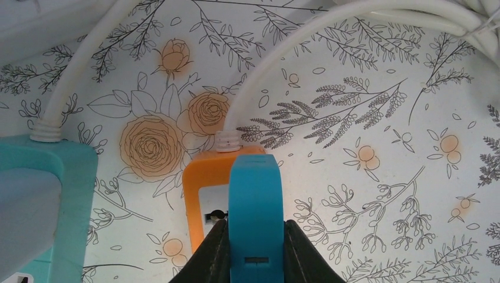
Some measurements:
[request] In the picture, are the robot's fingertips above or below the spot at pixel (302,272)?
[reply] above
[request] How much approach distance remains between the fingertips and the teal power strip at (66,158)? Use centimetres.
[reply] ~3.9 centimetres
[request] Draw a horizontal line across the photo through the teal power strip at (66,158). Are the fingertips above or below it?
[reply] below
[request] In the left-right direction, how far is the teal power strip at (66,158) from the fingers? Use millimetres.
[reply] left by 96 millimetres
